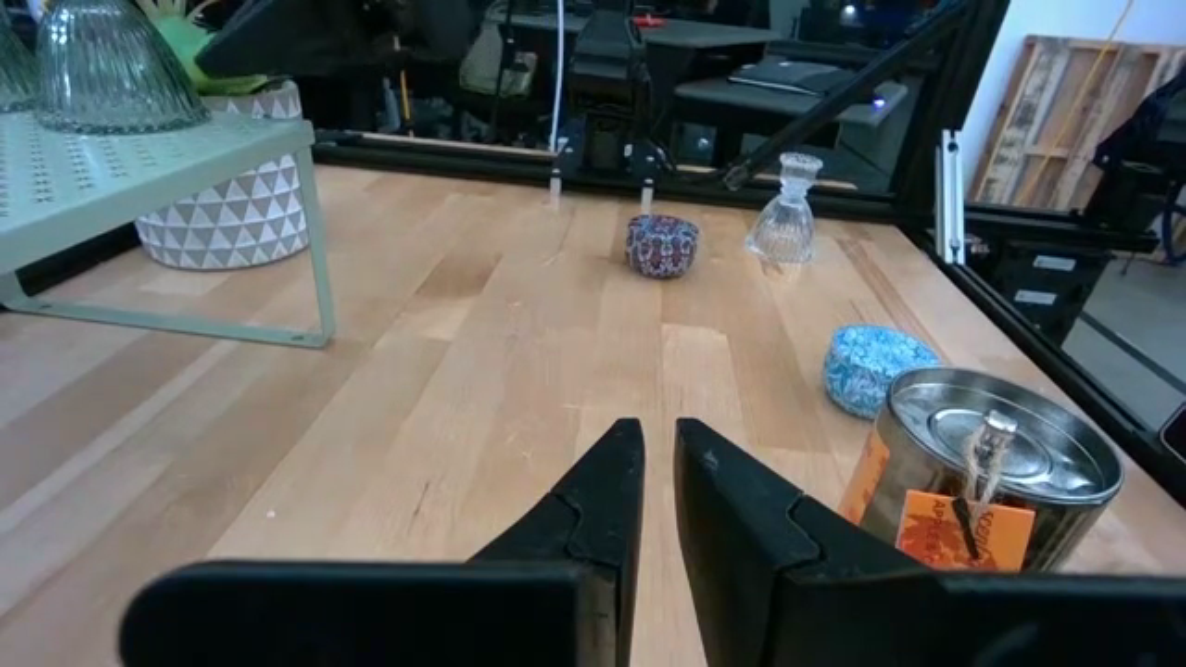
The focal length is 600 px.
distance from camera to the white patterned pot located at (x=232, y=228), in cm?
45.5

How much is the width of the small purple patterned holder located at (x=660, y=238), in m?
0.060

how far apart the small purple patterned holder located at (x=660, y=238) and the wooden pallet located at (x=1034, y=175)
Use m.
3.949

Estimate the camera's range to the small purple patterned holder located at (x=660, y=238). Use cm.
50.7

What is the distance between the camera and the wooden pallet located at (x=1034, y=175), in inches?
135.8

